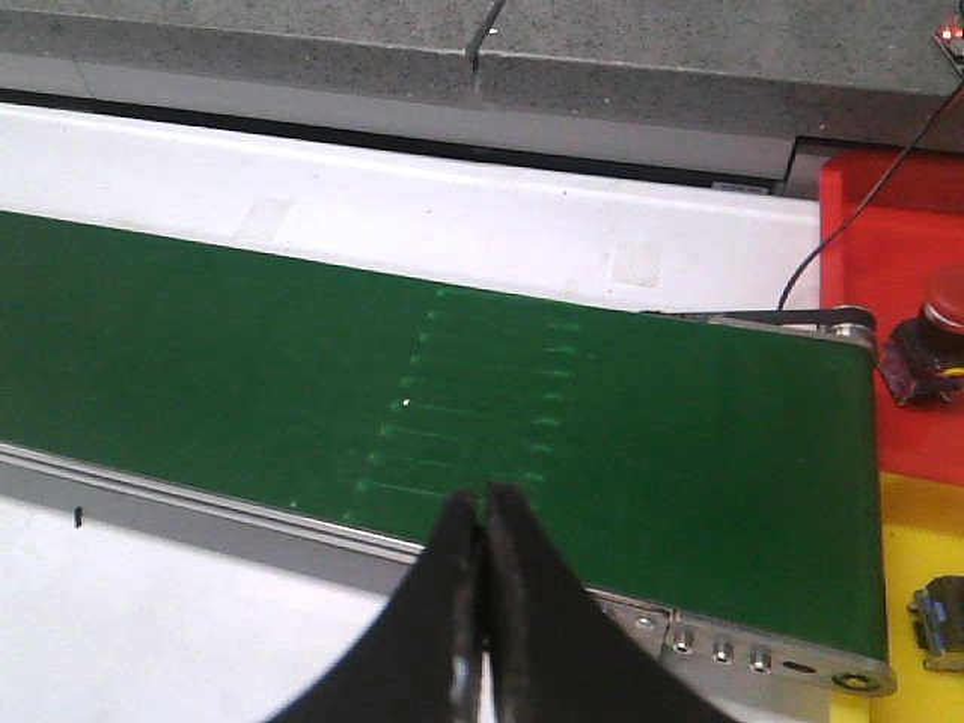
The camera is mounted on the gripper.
tcp to the green conveyor belt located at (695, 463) along the approach axis, how far
Reply in plain English.
=> 0.188 m ahead.
Is it a move to the right to line the TCP up with the green conveyor belt? Reply YES or NO.
=> YES
